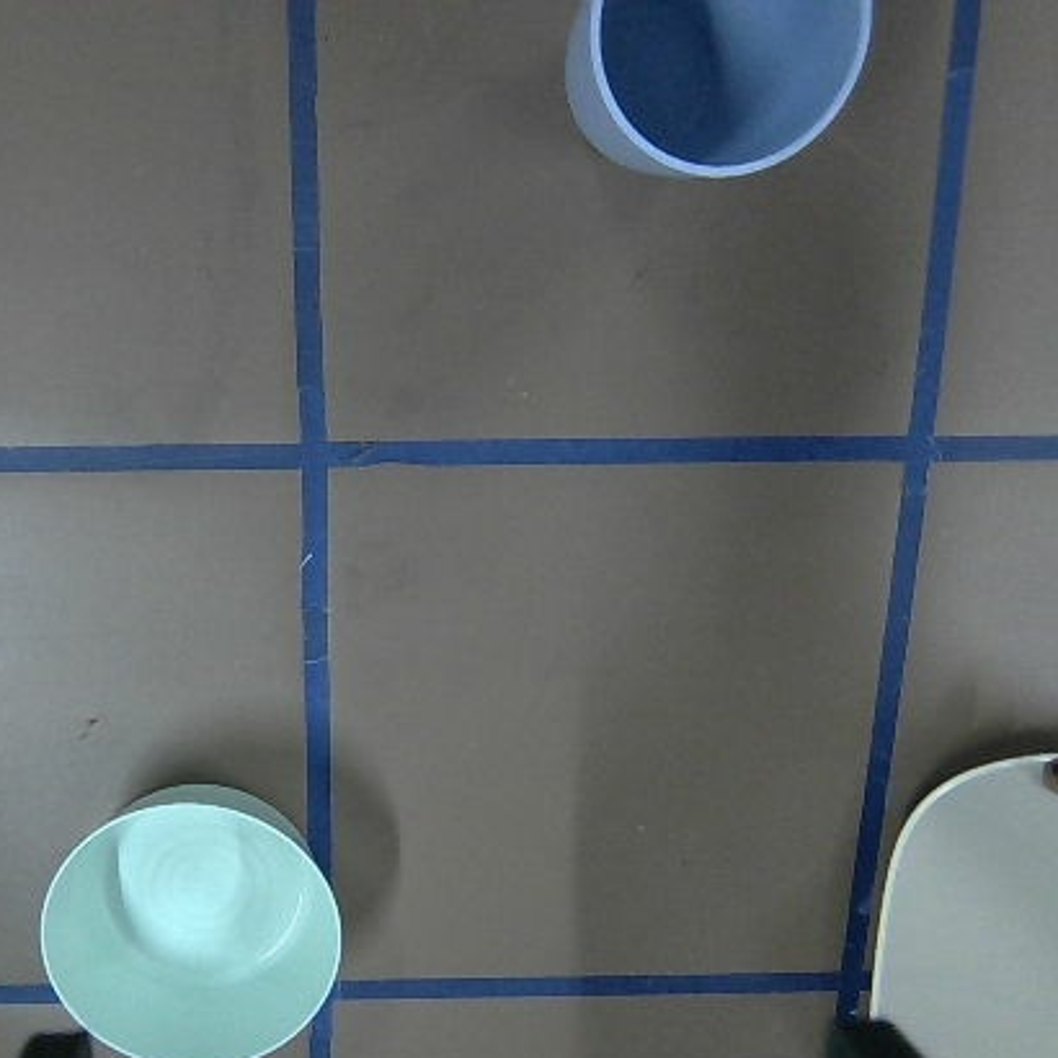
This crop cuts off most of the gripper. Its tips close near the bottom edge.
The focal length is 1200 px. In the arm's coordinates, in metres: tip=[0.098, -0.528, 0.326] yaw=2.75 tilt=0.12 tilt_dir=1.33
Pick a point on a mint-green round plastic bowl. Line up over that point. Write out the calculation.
Mint-green round plastic bowl: at (189, 935)
Where the gripper would land: (384, 589)
Error right in the image ≈ -0.089 m
Error up in the image ≈ -0.152 m
Image right, in the arm's axes = (cos(yaw), sin(yaw)) = (cos(2.75), sin(2.75)) = (-0.924, 0.382)
Image up, in the arm's axes = (-sin(yaw), cos(yaw)) = (-0.382, -0.924)
Move = error right × image right + error up × image up = -0.089 × (-0.924, 0.382) + (-0.152) × (-0.382, -0.924) = (0.140, 0.106) m
Goal = tip + move = (0.098, -0.528) + (0.140, 0.106) = (0.238, -0.422) m
Length of the move = √(0.140² + 0.106²) = 0.176 m
Already lined up (within 0.02 m)? 0.176 ≥ 0.02, so no
